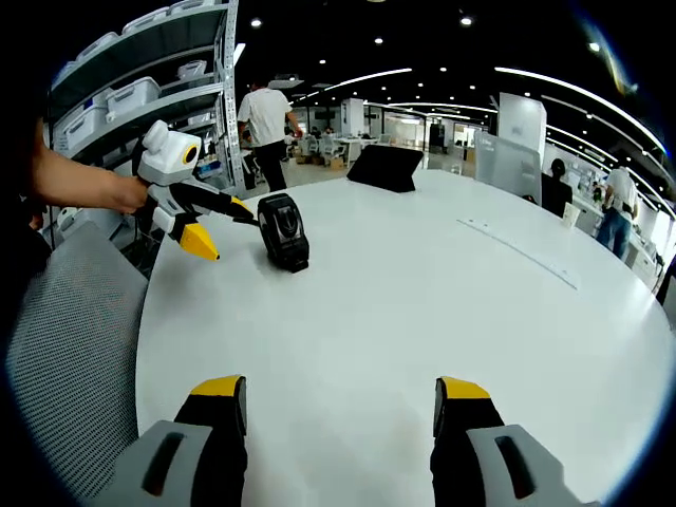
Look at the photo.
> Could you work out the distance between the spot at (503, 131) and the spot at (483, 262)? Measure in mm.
roughly 4373 mm
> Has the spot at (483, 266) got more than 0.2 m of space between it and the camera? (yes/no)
Yes.
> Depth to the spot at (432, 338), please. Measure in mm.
180 mm, roughly.
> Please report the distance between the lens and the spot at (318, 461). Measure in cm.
About 10.2 cm from the camera.
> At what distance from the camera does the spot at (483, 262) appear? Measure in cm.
About 27.5 cm.
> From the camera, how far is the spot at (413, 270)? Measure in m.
I'd say 0.261 m.
